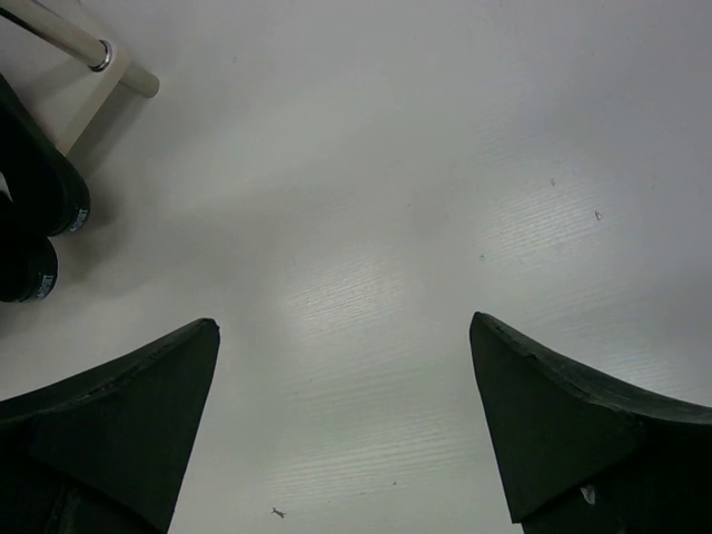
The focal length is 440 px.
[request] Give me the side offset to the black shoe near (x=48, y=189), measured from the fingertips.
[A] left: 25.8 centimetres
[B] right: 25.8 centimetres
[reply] [A] left: 25.8 centimetres
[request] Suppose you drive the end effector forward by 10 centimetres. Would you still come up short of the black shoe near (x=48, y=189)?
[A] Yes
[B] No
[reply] [A] Yes
